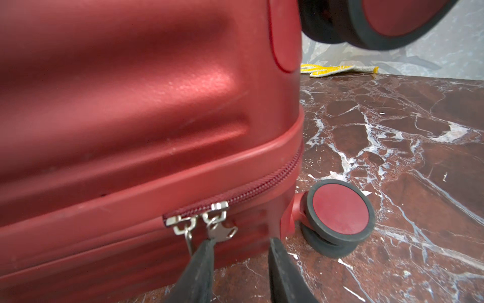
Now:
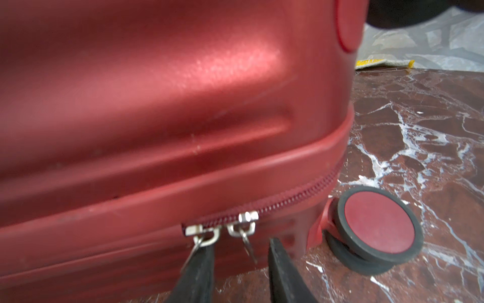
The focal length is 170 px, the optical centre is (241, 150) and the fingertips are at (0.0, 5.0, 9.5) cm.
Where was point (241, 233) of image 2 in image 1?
[214, 220]
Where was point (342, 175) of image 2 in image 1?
[315, 172]
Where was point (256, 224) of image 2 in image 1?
[228, 213]
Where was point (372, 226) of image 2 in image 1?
[335, 213]
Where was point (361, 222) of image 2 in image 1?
[326, 210]
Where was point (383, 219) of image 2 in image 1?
[344, 206]
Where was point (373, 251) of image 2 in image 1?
[335, 234]
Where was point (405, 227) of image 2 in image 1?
[361, 211]
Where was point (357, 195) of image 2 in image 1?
[323, 187]
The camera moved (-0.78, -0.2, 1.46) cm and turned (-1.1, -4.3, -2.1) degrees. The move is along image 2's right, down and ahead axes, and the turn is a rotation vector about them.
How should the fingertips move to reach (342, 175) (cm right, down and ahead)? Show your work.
Match in image 1: (315, 172)
Lens distortion: small
Without the rotation = (315, 172) rotated by (1.1, 4.3, 2.1) degrees = (330, 172)
Disparity in x = 330 − 342 = -12 px
Pixels from centre = 330 − 241 = 89 px
Depth = (focal length × move right − pixels from centre × move ahead) ÷ disparity = (170 × (-0.78) − 89 × 1.46) ÷ (-12) = (-132.6 − 129.94) ÷ (-12) = -262.54 ÷ (-12) = 21.9 cm
Right of the camera ≈ 13.1 cm
Down from the camera ≈ 3.0 cm
Offset = (right, down, depth) − fingertips = (13.1, 3.0, 21.9) − (0.0, 5.0, 9.5) = (13.1, -2.0, 12.4) cm
Would the fingertips close on that exact spot? no
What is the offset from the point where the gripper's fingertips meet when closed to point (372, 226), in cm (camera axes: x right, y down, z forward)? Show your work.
Match in image 1: (335, 213)
Lens distortion: small
Without the rotation = (335, 213) rotated by (1.1, 4.3, 2.1) degrees = (349, 216)
Disparity in x = 349 − 372 = -23 px
Pixels from centre = 349 − 241 = 108 px
Depth = (focal length × move right − pixels from centre × move ahead) ÷ disparity = (170 × (-0.78) − 108 × 1.46) ÷ (-23) = (-132.6 − 157.68) ÷ (-23) = -290.28 ÷ (-23) = 12.6 cm
Right of the camera ≈ 9.8 cm
Down from the camera ≈ 5.3 cm
Offset = (right, down, depth) − fingertips = (9.8, 5.3, 12.6) − (0.0, 5.0, 9.5) = (9.8, 0.3, 3.1) cm
Would the fingertips close on that exact spot? no
